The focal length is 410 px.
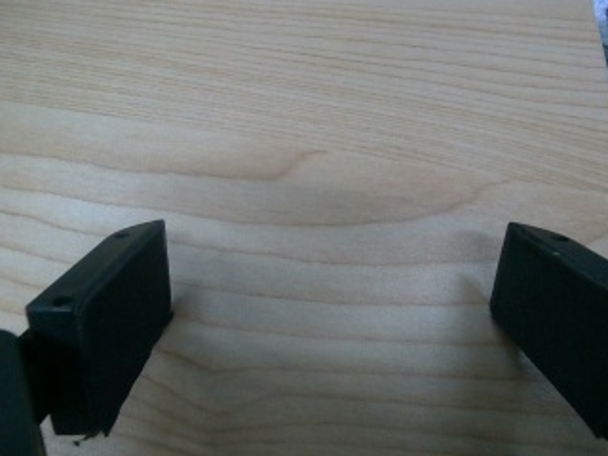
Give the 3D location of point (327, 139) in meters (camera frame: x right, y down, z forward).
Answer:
(0.007, -0.027, 0.126)

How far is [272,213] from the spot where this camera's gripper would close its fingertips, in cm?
1.7

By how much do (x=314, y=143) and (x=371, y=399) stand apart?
0.239 feet

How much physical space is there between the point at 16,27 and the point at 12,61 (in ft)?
0.06

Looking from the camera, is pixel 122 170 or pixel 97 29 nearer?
pixel 122 170

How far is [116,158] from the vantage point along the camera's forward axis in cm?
12.1

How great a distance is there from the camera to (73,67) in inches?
5.46

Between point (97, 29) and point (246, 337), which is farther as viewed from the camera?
point (97, 29)

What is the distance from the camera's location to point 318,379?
0.307 feet

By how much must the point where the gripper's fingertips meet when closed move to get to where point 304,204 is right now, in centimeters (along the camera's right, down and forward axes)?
(-0.5, -1.3, 0.2)

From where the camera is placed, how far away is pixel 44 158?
0.12 m

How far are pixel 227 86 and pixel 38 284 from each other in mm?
81

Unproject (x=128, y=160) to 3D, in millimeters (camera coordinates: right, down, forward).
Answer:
(-52, -20, 121)

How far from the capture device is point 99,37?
0.479ft

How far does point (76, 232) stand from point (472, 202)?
0.357 feet

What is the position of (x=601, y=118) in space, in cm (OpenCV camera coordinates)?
(9.3, -3.4, 13.2)

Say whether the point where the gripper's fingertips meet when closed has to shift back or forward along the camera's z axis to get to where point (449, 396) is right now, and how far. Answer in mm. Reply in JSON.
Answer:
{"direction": "back", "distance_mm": 20}

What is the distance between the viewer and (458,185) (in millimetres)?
119

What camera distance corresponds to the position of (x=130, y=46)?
5.66 inches

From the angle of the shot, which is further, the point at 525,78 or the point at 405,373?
the point at 525,78

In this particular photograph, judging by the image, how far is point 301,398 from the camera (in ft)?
0.30

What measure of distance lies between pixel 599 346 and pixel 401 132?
0.261 feet

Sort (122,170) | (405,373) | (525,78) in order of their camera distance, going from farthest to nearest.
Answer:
(525,78), (122,170), (405,373)

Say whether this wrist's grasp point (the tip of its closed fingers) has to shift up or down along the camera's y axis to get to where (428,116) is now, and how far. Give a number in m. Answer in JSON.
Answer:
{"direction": "up", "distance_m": 0.041}

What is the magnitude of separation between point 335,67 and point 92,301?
112 mm

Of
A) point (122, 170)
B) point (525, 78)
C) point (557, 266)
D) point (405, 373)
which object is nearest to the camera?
point (557, 266)

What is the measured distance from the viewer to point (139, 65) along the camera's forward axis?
140mm
